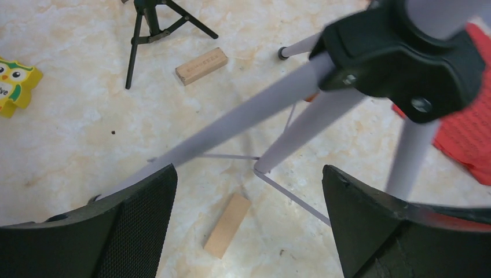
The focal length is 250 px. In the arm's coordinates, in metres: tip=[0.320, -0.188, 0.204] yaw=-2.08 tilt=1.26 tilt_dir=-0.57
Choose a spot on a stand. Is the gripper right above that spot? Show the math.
Stand: at (352, 69)
Going straight down, the gripper lands at: (224, 207)
Error right in the picture ~ 0.022 m
Error up in the picture ~ 0.016 m
Picture right, in the arm's axes = (cos(yaw), sin(yaw)) = (cos(-2.08), sin(-2.08)) = (-0.487, -0.873)
Picture up, in the arm's axes = (-sin(yaw), cos(yaw)) = (0.873, -0.487)
Move = error right * picture right + error up * picture up = 0.022 * (-0.487, -0.873) + 0.016 * (0.873, -0.487) = (0.003, -0.027) m
New position = tip + move = (0.320, -0.188) + (0.003, -0.027) = (0.323, -0.215) m
Distance to move = sqrt(0.003**2 + (-0.027)**2) = 0.027 m
Lined up (within 0.02 m)? 0.027 >= 0.02, so no
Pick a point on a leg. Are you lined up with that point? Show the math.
Leg: at (418, 133)
Going straight down, the gripper lands at: (224, 207)
Error right in the picture ~ 0.065 m
Error up in the picture ~ 0.004 m
Picture right, in the arm's axes = (cos(yaw), sin(yaw)) = (cos(-2.08), sin(-2.08)) = (-0.487, -0.873)
Picture up, in the arm's axes = (-sin(yaw), cos(yaw)) = (0.873, -0.487)
Move = error right * picture right + error up * picture up = 0.065 * (-0.487, -0.873) + 0.004 * (0.873, -0.487) = (-0.028, -0.059) m
New position = tip + move = (0.320, -0.188) + (-0.028, -0.059) = (0.292, -0.247) m
Distance to move = sqrt((-0.028)**2 + (-0.059)**2) = 0.065 m
Lined up (within 0.02 m)? 0.065 >= 0.02, so no
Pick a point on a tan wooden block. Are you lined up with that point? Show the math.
Tan wooden block: at (201, 66)
Going straight down, the gripper lands at: (224, 207)
Error right in the picture ~ -0.042 m
Error up in the picture ~ 0.194 m
Picture right, in the arm's axes = (cos(yaw), sin(yaw)) = (cos(-2.08), sin(-2.08)) = (-0.487, -0.873)
Picture up, in the arm's axes = (-sin(yaw), cos(yaw)) = (0.873, -0.487)
Move = error right * picture right + error up * picture up = -0.042 * (-0.487, -0.873) + 0.194 * (0.873, -0.487) = (0.190, -0.058) m
New position = tip + move = (0.320, -0.188) + (0.190, -0.058) = (0.510, -0.246) m
Distance to move = sqrt(0.190**2 + (-0.058)**2) = 0.199 m
Lined up (within 0.02 m)? 0.199 >= 0.02, so no
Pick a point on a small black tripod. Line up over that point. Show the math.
Small black tripod: at (157, 33)
Going straight down, the gripper lands at: (224, 207)
Error right in the picture ~ -0.107 m
Error up in the picture ~ 0.235 m
Picture right, in the arm's axes = (cos(yaw), sin(yaw)) = (cos(-2.08), sin(-2.08)) = (-0.487, -0.873)
Picture up, in the arm's axes = (-sin(yaw), cos(yaw)) = (0.873, -0.487)
Move = error right * picture right + error up * picture up = -0.107 * (-0.487, -0.873) + 0.235 * (0.873, -0.487) = (0.257, -0.021) m
New position = tip + move = (0.320, -0.188) + (0.257, -0.021) = (0.577, -0.209) m
Distance to move = sqrt(0.257**2 + (-0.021)**2) = 0.258 m
Lined up before moving (within 0.02 m)? 0.258 >= 0.02, so no
